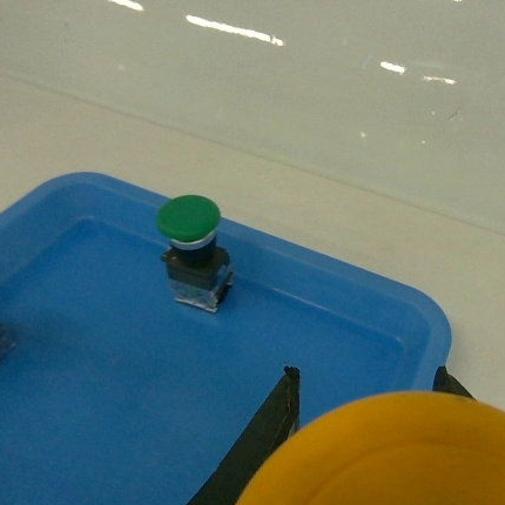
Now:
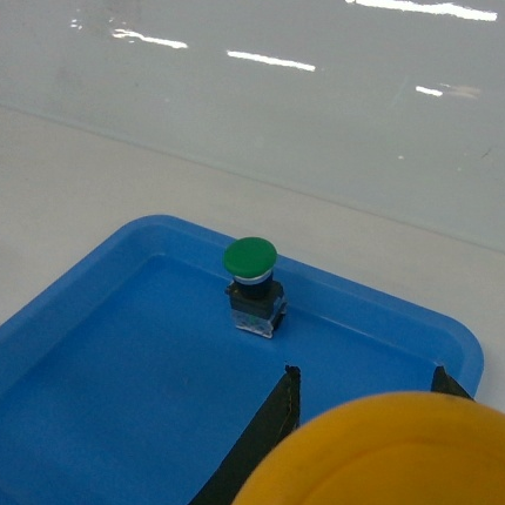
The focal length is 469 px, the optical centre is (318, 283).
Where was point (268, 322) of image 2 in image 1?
[211, 294]
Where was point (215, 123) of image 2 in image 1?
[155, 72]
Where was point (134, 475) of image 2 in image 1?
[50, 474]
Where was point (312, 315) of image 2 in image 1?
[263, 286]
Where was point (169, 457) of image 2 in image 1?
[93, 452]
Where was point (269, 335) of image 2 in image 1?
[213, 309]
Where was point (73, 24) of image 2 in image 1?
out of view
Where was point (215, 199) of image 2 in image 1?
[154, 156]
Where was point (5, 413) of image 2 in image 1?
out of view
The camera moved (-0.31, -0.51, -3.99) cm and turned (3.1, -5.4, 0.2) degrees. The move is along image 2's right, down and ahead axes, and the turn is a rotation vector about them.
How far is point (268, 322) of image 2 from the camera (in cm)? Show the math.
Same point in image 1: (211, 294)
Lens distortion: small
With the camera's turn undone = (211, 294) rotated by (-3.1, 5.4, -0.2) degrees = (257, 319)
Disparity in x = 257 − 268 = -11 px
Pixels from centre = 257 − 318 = -61 px
Depth = (focal length × move right − pixels from centre × move ahead) / disparity = (469 × (-0.31) − (-61) × (-3.99)) / (-11) = (-145.39 − 243.39) / (-11) = -388.78 / (-11) = 35.3 cm
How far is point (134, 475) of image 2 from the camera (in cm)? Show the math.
Same point in image 1: (50, 474)
Lens distortion: small
With the camera's turn undone = (50, 474) rotated by (-3.1, 5.4, -0.2) degrees = (101, 495)
Disparity in x = 101 − 134 = -33 px
Pixels from centre = 101 − 318 = -217 px
Depth = (focal length × move right − pixels from centre × move ahead) / disparity = (469 × (-0.31) − (-217) × (-3.99)) / (-33) = (-145.39 − 865.83) / (-33) = -1011.22 / (-33) = 30.6 cm
